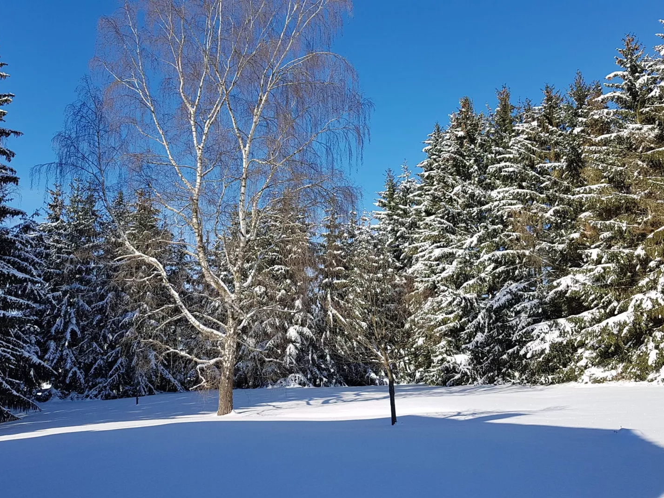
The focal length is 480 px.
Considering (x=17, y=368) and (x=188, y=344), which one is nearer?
(x=17, y=368)

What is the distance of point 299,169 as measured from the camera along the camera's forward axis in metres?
11.3

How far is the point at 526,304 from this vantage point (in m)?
18.8

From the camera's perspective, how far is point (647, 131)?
619 inches

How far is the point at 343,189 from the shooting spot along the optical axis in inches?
437

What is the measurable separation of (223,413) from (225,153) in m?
6.25

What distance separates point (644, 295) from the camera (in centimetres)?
1528

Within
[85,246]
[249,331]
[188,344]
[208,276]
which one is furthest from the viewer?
[188,344]

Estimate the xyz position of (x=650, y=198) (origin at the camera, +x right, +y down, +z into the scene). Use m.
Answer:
(9.96, -1.58, 15.48)

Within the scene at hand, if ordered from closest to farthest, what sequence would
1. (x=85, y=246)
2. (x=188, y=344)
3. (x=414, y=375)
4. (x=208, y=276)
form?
(x=208, y=276)
(x=85, y=246)
(x=188, y=344)
(x=414, y=375)

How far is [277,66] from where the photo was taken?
11552 mm

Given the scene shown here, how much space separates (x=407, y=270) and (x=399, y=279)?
2554 millimetres

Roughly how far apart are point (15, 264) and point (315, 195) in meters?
9.05

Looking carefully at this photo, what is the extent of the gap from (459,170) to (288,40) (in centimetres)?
1256

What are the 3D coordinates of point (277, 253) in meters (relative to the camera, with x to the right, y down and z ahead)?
(-1.39, 0.12, 12.30)

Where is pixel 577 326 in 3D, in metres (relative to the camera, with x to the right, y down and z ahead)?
(8.58, 2.71, 17.23)

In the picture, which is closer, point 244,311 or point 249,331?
point 244,311

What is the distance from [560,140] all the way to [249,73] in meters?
13.8

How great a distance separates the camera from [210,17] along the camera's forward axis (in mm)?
11349

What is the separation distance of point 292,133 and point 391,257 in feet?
42.0

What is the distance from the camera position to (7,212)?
43.0 ft

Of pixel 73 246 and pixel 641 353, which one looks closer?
pixel 641 353

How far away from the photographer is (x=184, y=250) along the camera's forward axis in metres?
11.4
